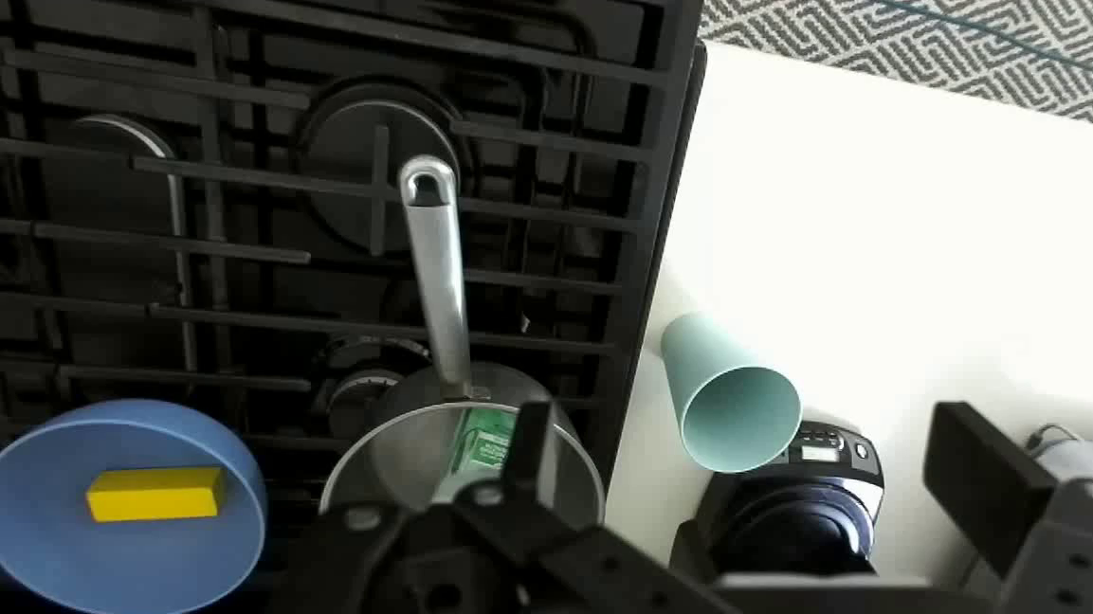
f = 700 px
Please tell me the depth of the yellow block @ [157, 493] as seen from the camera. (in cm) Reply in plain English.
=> The distance from the camera to the yellow block @ [157, 493] is 50.5 centimetres.
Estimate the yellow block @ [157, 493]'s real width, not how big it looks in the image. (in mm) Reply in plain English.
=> The true width of the yellow block @ [157, 493] is 38 millimetres.
